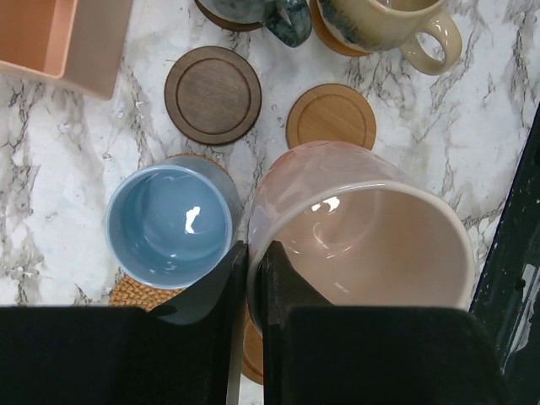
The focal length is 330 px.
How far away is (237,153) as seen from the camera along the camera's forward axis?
0.323 meters

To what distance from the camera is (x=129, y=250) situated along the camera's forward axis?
0.826 feet

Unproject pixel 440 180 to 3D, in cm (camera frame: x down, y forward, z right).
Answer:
(-2.8, 35.0, 17.8)

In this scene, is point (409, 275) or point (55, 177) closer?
point (409, 275)

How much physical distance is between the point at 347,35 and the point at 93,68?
0.665 ft

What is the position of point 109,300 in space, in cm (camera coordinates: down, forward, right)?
(9.4, 32.8, -16.4)

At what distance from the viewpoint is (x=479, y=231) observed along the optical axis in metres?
0.363

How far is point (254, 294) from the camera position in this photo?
0.119m

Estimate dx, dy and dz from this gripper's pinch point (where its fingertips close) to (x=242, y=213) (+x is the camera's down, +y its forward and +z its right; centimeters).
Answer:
(-1.1, 18.3, -2.3)

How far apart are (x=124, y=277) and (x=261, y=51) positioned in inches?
10.07

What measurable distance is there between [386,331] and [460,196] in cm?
37.6

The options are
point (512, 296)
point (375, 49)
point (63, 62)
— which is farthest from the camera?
point (512, 296)

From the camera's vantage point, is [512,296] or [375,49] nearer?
[375,49]

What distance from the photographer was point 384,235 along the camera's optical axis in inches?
7.00

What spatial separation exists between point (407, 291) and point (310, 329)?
0.459 feet

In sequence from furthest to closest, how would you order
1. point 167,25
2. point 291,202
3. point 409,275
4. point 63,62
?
point 167,25 → point 63,62 → point 409,275 → point 291,202

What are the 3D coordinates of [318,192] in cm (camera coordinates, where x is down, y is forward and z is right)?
(-0.5, 11.2, 1.5)

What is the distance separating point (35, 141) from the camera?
30.2cm

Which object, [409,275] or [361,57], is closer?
[409,275]

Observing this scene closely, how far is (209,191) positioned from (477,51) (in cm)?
30.6

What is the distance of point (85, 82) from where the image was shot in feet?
0.820

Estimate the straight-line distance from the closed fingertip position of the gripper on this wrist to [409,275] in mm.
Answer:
75

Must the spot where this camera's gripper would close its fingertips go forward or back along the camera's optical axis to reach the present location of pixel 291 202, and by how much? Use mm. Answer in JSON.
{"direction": "back", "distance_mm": 33}

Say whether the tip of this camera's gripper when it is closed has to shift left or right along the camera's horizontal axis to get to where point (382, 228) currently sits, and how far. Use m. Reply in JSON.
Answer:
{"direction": "right", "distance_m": 0.067}

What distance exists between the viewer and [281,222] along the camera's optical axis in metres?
0.112

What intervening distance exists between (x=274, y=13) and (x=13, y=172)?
27.5 centimetres

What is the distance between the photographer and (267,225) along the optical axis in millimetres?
118
